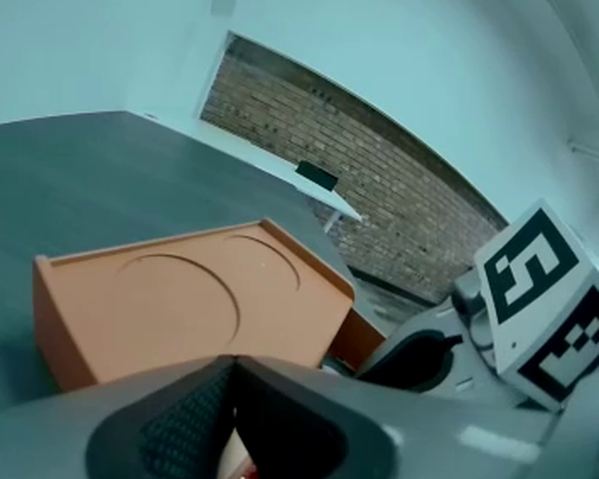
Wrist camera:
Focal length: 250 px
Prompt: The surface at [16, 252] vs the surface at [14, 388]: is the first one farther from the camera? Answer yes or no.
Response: yes

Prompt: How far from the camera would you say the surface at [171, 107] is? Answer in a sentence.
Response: Seen from the camera, the surface at [171, 107] lies at a depth of 50 inches.

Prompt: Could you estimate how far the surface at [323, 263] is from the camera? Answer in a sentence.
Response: In this image, the depth of the surface at [323, 263] is roughly 11 inches.

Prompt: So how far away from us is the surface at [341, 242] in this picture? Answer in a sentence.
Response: In camera coordinates, the surface at [341, 242] has a depth of 88 inches.

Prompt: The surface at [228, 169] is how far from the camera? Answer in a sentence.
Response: The z-distance from the camera to the surface at [228, 169] is 28 inches.

